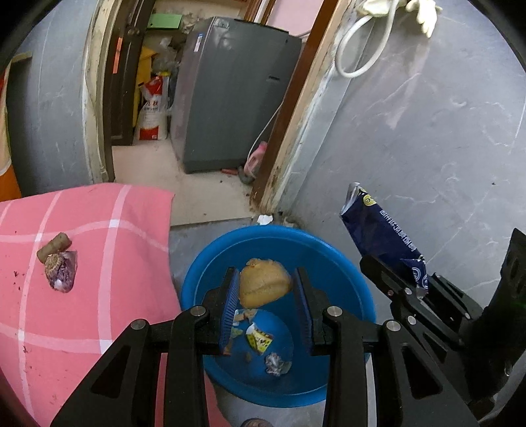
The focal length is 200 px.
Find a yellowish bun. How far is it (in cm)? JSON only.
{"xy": [263, 286], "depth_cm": 11.1}
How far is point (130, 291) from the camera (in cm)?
11.1
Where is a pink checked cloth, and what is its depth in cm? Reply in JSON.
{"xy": [98, 230], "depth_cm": 13.0}
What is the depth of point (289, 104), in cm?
68.3
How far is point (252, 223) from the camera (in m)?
0.924
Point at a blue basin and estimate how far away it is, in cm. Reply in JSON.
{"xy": [197, 282], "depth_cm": 23.7}
